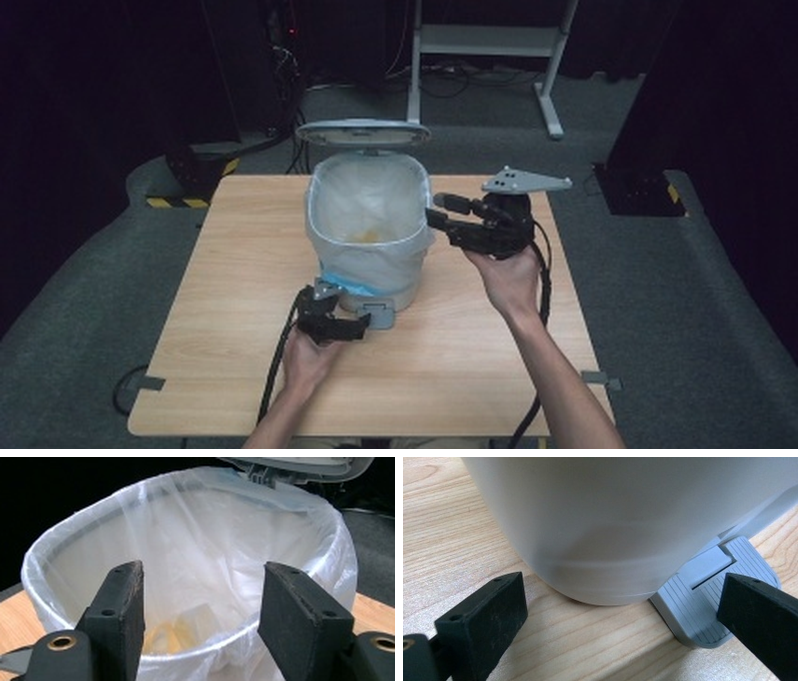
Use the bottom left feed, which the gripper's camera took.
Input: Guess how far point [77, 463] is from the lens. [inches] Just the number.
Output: 45.9
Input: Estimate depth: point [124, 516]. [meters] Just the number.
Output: 0.300
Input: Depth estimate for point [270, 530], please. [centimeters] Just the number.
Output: 29.0
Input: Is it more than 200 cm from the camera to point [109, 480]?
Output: No.
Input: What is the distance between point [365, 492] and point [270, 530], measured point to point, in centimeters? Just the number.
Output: 193.0
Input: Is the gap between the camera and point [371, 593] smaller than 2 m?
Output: Yes.
